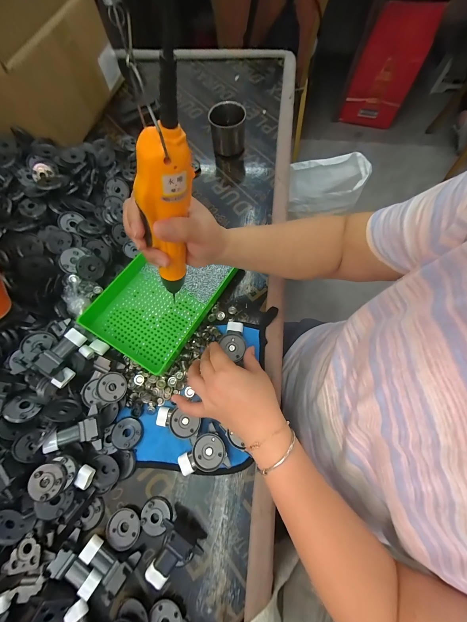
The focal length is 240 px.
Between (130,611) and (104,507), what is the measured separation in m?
0.113

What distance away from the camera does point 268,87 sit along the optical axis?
620 mm

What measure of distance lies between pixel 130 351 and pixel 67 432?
0.418ft

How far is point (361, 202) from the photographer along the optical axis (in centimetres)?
187.3

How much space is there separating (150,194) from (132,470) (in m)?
0.360

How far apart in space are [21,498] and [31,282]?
0.958 ft

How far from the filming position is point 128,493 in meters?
0.331

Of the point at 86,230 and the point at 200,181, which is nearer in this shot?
the point at 86,230

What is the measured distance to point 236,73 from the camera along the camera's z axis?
64.4 centimetres

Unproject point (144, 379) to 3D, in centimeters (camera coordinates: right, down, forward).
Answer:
(-13.7, 10.5, 36.4)

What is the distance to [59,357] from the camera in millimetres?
324

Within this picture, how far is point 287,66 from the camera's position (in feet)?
2.041

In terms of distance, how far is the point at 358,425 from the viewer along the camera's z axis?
272 mm

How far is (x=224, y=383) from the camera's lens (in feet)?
0.905

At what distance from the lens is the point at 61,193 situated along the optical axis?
42.9 centimetres

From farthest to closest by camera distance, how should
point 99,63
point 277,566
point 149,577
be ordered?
point 99,63, point 277,566, point 149,577

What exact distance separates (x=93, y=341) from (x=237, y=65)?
0.808 m

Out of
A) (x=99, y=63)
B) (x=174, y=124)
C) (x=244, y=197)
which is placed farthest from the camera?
(x=99, y=63)

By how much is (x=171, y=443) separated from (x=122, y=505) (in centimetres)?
9.9

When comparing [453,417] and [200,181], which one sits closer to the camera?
[453,417]

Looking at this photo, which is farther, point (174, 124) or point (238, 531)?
point (238, 531)

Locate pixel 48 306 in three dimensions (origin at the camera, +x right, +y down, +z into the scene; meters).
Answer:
(-0.286, -0.008, 0.369)

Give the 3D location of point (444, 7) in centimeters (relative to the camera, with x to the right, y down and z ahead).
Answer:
(121.9, -175.8, 137.6)
